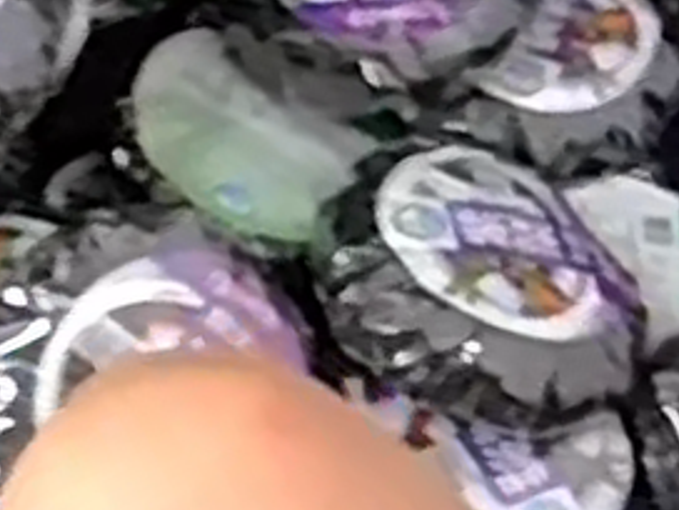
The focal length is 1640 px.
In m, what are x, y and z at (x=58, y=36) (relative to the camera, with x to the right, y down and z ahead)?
(-0.120, -0.093, 0.697)

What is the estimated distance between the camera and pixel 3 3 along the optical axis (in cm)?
68.5

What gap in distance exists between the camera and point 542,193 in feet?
2.592

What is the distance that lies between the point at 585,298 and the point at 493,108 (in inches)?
5.37

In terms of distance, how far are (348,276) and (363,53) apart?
12.4 cm

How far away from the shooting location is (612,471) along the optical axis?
746 mm

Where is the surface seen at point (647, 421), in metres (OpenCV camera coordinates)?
(0.139, 0.075, 0.745)

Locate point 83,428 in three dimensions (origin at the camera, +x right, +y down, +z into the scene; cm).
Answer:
(-6.4, 4.3, 41.6)

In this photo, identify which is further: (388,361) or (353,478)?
(388,361)

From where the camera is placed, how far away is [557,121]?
32.92 inches

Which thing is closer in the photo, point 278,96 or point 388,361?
point 388,361

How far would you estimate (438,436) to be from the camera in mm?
734

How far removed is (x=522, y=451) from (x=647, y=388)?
6.6cm

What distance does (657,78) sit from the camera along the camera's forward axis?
2.769 feet

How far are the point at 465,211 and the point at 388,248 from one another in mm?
47

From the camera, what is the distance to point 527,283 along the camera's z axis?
0.732 meters

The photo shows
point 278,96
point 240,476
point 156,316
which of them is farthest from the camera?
point 278,96

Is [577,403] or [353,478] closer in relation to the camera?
[353,478]

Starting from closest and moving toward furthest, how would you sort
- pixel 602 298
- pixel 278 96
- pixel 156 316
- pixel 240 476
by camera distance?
1. pixel 240 476
2. pixel 156 316
3. pixel 602 298
4. pixel 278 96

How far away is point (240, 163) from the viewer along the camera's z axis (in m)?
0.798

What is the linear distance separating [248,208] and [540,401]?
0.172m

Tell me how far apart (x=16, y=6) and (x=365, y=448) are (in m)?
0.334

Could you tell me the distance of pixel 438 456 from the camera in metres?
0.731
